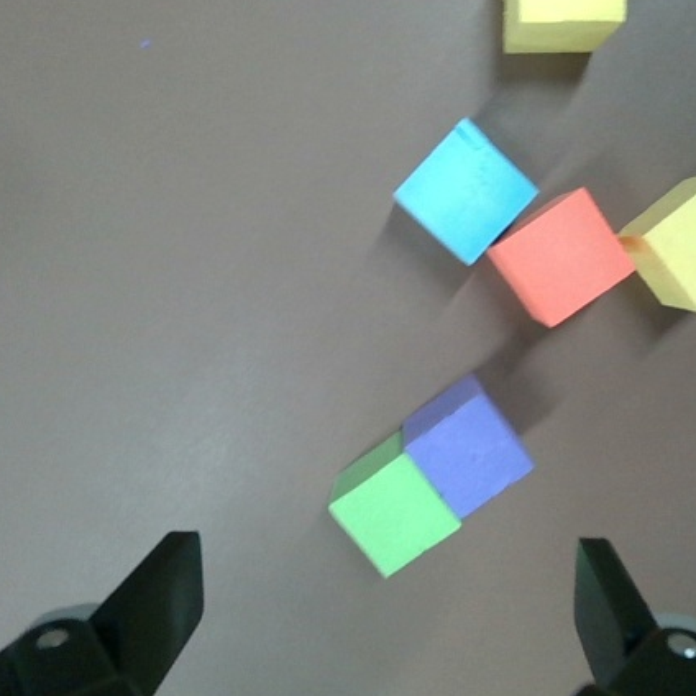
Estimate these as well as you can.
The gap from the gripper tips to the green cube at (x=391, y=508) is around 23.4 centimeters.
